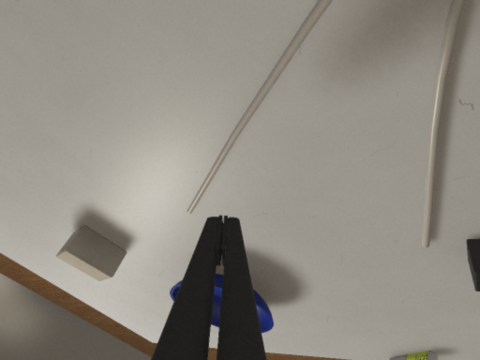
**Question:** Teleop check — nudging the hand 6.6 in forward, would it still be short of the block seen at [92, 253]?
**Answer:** no

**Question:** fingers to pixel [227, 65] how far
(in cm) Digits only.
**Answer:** 7.5

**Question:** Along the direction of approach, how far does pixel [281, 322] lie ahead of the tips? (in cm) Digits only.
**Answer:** 6.0

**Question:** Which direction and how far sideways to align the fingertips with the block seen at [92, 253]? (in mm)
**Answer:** 137 left

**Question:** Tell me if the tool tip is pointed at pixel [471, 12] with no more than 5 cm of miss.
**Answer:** no

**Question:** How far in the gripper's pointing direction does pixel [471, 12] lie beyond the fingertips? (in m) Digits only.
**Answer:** 0.020

